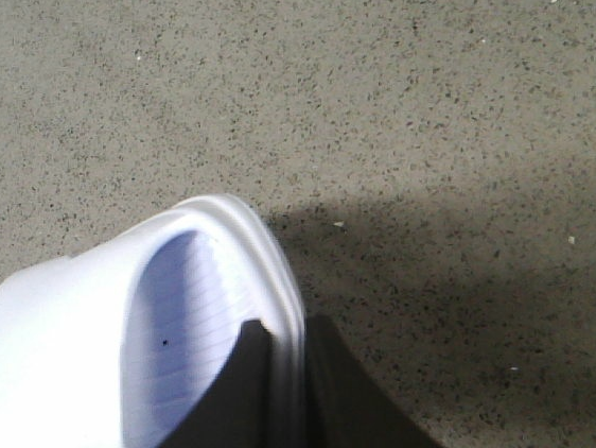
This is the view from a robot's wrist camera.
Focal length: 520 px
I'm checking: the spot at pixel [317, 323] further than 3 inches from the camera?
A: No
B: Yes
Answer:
B
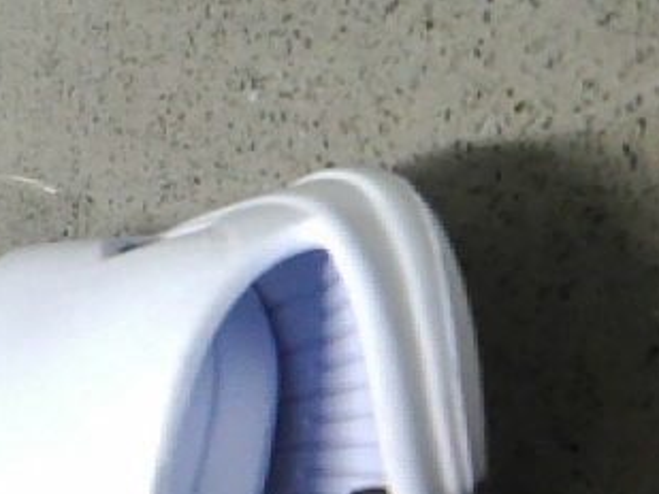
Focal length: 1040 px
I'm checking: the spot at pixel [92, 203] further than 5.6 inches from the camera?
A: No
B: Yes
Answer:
B
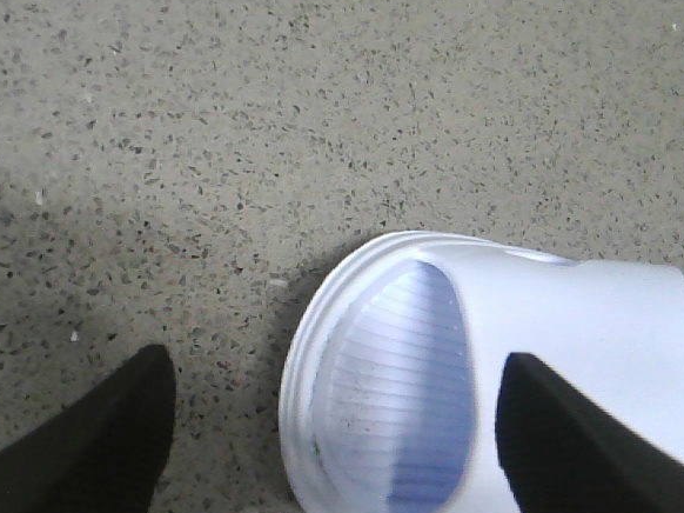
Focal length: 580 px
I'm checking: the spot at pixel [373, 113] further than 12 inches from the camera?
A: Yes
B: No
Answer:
B
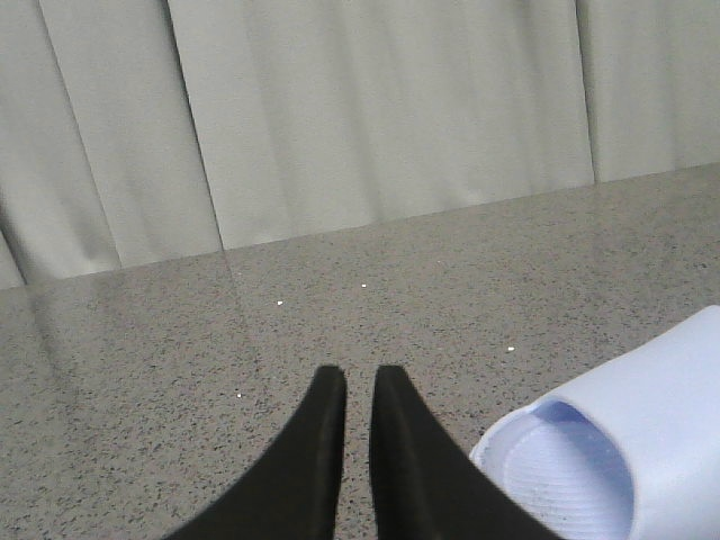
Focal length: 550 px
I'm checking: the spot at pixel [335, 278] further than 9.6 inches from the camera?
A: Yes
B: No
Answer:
A
